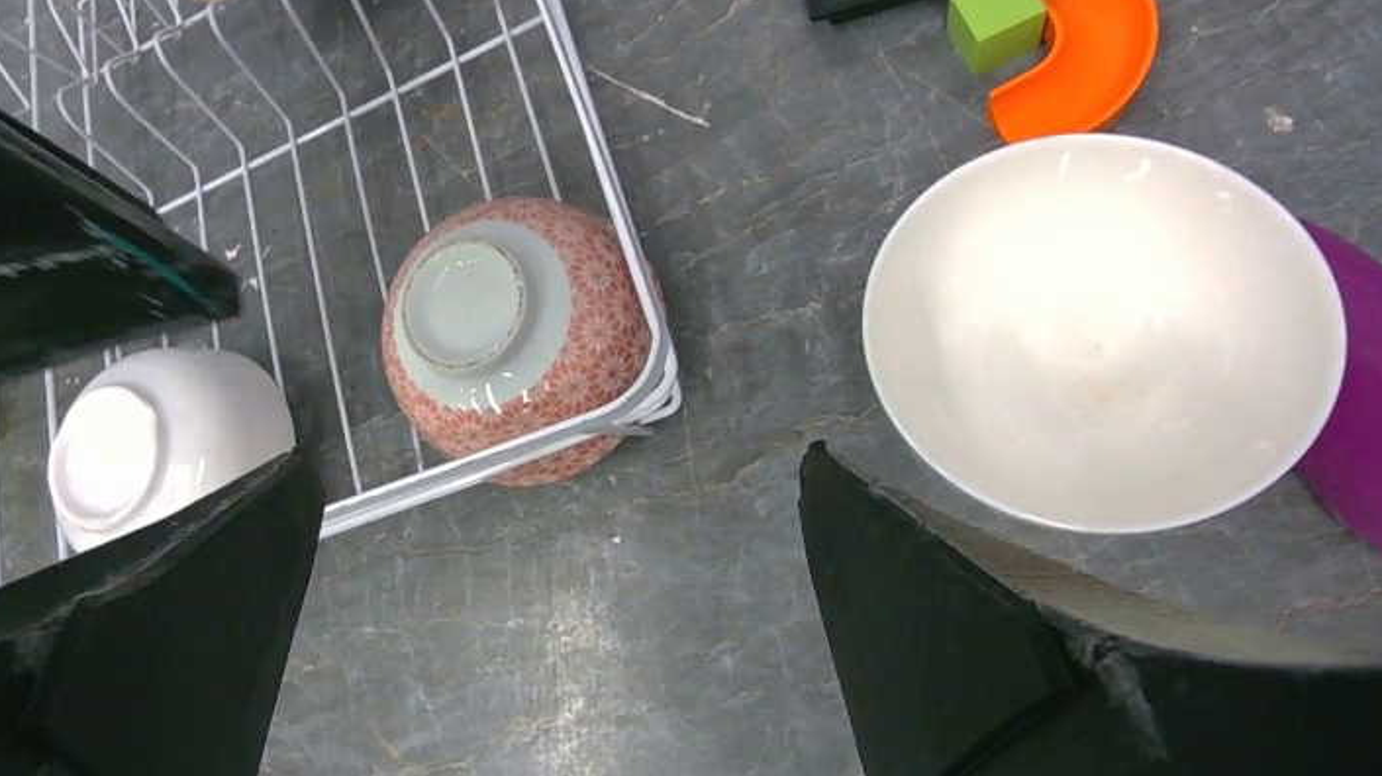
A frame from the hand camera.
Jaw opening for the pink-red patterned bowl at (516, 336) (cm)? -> I'd estimate 9.5 cm.
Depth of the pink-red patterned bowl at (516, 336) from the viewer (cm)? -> About 28.6 cm from the camera.
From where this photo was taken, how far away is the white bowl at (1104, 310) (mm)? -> Roughly 262 mm from the viewpoint.
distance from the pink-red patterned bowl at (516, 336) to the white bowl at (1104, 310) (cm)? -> Straight line: 18.6 cm.
